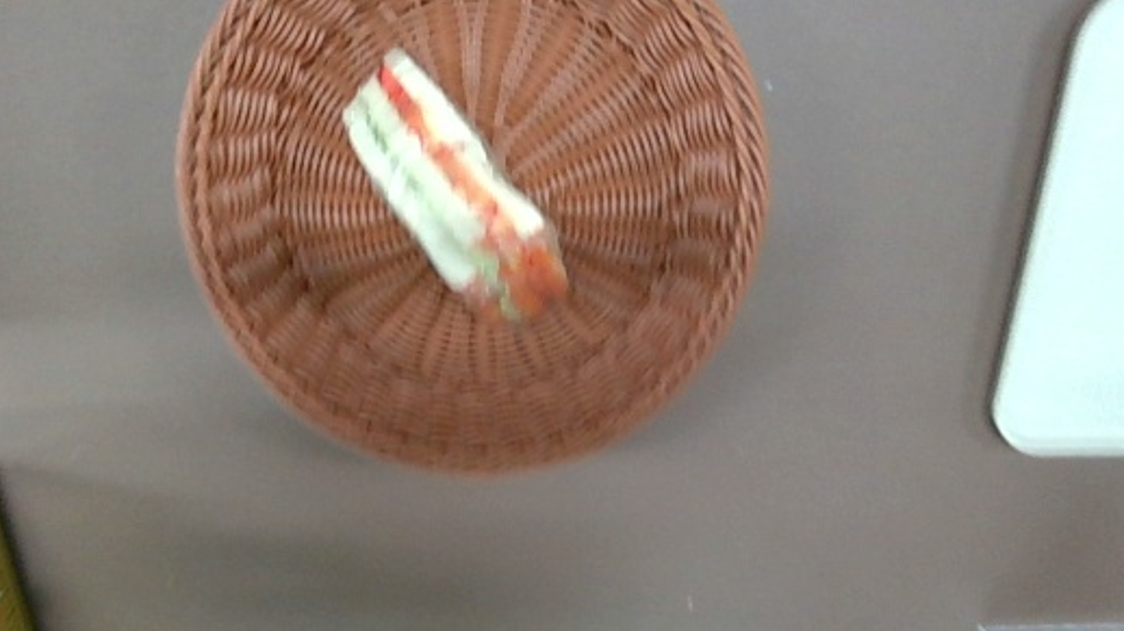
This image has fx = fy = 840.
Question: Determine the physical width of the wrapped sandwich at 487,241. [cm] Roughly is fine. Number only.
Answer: 5

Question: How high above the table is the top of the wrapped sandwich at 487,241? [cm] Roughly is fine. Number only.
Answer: 13

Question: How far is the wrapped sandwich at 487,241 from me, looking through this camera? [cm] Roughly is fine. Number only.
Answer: 35

